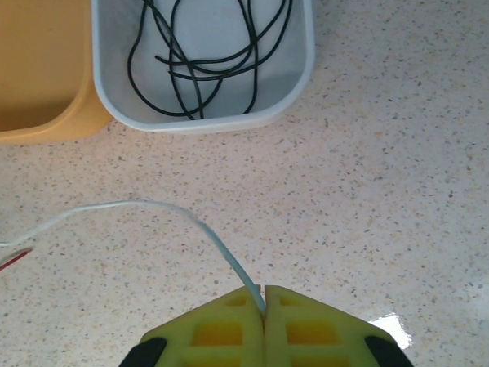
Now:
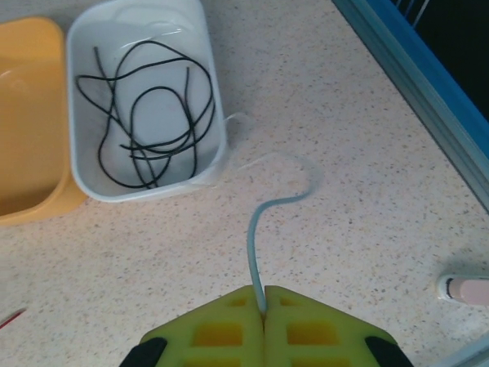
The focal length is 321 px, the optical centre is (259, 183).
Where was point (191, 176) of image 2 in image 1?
[247, 109]
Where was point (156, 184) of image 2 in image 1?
[201, 113]
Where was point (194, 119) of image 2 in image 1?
[258, 32]
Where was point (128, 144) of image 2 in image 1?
[166, 56]
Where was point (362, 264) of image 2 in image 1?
[457, 250]
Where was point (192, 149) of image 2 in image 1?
[252, 72]
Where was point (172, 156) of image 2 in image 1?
[224, 79]
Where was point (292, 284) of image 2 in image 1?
[364, 263]
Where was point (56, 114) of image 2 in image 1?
[72, 4]
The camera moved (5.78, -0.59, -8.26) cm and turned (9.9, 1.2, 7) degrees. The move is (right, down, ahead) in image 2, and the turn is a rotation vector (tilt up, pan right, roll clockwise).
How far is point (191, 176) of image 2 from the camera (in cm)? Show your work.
Match in image 1: (247, 109)
Lens distortion: small
With the camera's turn undone = (247, 109) rotated by (-9.9, -1.2, -7) degrees = (235, 168)
Parallax in x = 235 - 191 = 44 px
Pixels from centre = 235 - 259 = -24 px
Depth = (focal length * move right - pixels from centre * move ahead) / parallax = (321 * 5.78 - (-24) * (-8.26)) / 44 = (1855.38 - 198.24) / 44 = 1657.14 / 44 = 37.7 cm
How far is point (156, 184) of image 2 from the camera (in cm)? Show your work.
Match in image 1: (201, 113)
Lens distortion: small
With the camera's turn undone = (201, 113) rotated by (-9.9, -1.2, -7) degrees = (191, 177)
Parallax in x = 191 - 156 = 35 px
Pixels from centre = 191 - 259 = -68 px
Depth = (focal length * move right - pixels from centre * move ahead) / parallax = (321 * 5.78 - (-68) * (-8.26)) / 35 = (1855.38 - 561.68) / 35 = 1293.7 / 35 = 37.0 cm
